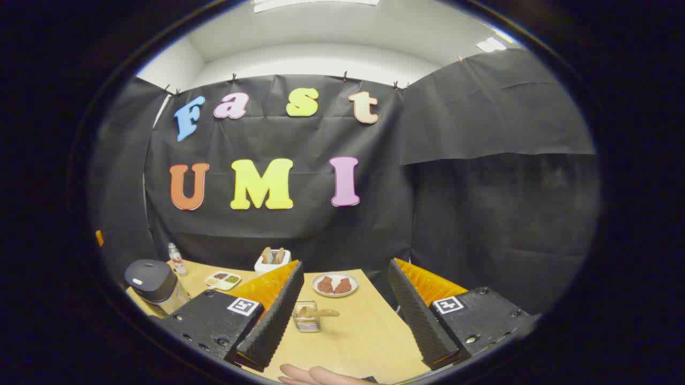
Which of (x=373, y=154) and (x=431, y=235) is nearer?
(x=431, y=235)

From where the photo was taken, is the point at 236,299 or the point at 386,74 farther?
the point at 386,74

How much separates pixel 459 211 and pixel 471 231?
0.13 m

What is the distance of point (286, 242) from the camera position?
89.2 centimetres

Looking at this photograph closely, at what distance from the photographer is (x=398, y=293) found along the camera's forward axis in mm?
111

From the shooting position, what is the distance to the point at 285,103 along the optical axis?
0.89m

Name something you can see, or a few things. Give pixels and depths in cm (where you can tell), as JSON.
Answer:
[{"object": "wire chopstick holder", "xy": [307, 320]}, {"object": "cooker", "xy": [153, 282]}, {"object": "divided dish", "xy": [224, 279], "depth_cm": 57.9}]

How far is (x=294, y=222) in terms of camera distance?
0.91 m

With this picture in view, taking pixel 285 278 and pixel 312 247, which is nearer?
pixel 285 278

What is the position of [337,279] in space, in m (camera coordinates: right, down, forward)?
(-0.021, 0.438, 0.707)

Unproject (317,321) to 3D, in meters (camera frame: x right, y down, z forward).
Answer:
(-0.071, 0.413, 0.370)

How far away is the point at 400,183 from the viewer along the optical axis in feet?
3.35

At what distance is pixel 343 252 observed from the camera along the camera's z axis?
0.99 m

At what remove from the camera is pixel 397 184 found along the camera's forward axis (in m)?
1.02

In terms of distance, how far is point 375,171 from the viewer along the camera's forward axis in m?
1.02

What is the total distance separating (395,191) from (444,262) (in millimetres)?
567

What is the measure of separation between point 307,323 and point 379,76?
169.1 cm

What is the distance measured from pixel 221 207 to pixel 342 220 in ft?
2.33
